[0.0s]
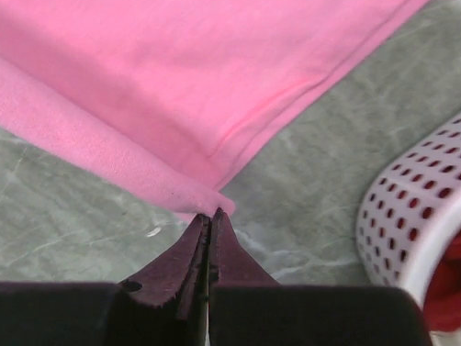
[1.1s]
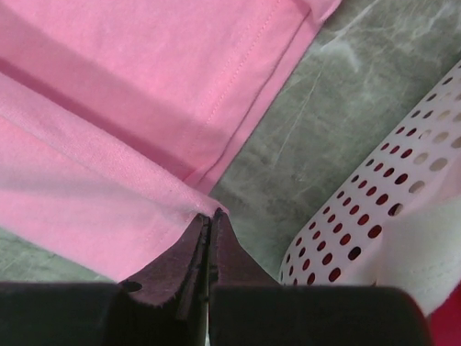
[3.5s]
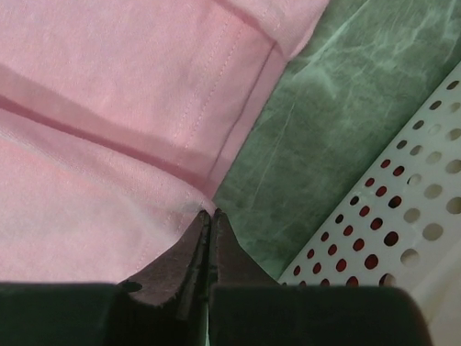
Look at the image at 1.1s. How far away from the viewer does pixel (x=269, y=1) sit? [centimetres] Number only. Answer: 17.4
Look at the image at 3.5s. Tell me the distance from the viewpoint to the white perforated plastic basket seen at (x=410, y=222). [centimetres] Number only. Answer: 13.3
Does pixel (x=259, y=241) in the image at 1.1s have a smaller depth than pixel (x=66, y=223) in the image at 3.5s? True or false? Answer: False
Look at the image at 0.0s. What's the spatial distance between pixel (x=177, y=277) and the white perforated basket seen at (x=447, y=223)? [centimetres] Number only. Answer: 11.9
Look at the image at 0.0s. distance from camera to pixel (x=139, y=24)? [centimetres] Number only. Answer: 18.0
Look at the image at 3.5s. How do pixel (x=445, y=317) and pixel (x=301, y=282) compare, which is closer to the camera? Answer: pixel (x=445, y=317)
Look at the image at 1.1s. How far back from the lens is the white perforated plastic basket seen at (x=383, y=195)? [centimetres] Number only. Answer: 15.4
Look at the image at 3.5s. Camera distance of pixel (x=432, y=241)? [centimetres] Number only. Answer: 12.1
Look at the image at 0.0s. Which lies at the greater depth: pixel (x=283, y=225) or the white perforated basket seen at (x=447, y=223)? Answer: pixel (x=283, y=225)
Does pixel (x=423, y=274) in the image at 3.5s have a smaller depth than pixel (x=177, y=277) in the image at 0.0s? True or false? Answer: False
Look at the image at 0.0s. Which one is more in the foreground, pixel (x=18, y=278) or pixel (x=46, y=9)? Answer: pixel (x=46, y=9)
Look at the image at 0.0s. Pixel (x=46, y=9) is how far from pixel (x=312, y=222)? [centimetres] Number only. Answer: 19.0
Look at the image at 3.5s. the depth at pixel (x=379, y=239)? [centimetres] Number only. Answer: 14.2
